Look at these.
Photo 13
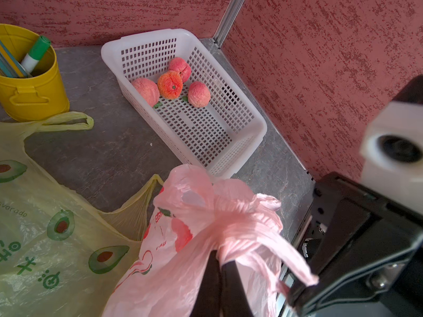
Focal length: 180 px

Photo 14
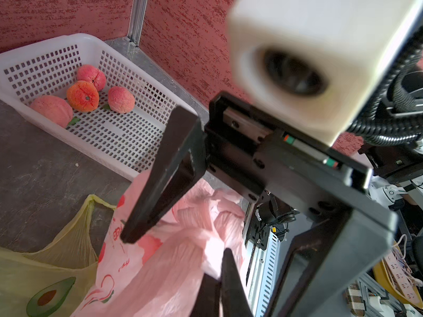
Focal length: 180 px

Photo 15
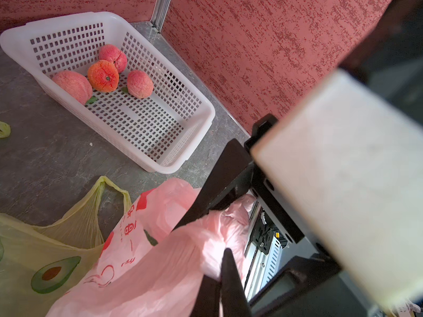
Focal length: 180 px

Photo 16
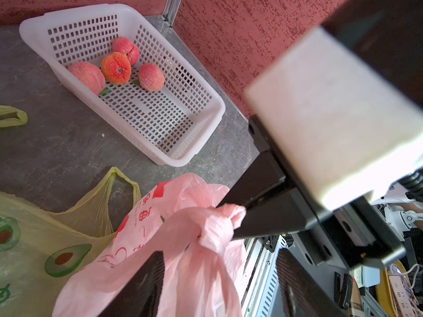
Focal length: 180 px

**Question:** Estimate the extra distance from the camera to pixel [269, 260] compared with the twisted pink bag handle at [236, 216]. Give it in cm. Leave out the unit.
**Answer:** 39.9

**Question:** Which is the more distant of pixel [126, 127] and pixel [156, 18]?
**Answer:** pixel [156, 18]

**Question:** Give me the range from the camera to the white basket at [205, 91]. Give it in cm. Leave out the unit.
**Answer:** 50.5

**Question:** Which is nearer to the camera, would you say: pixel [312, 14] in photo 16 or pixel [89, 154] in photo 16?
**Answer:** pixel [89, 154] in photo 16

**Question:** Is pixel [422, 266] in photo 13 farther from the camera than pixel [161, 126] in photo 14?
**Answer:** No.

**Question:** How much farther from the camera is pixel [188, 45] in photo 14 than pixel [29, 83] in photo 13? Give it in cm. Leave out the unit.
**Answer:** 42.2

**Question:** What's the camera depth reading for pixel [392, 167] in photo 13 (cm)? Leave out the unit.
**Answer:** 10.0

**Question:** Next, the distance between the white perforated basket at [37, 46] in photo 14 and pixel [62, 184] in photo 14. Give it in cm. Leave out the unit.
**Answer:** 26.6

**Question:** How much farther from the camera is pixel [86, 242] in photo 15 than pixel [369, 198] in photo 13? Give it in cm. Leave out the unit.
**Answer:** 19.2

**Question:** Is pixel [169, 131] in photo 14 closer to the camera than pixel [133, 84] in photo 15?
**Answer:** Yes.

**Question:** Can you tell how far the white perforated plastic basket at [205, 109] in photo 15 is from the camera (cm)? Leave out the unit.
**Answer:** 51.1

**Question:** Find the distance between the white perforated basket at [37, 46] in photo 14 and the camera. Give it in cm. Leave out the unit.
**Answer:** 37.5

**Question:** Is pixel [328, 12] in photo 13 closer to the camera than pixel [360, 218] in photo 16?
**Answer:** No.

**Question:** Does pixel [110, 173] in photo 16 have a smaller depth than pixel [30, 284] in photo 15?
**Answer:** No.

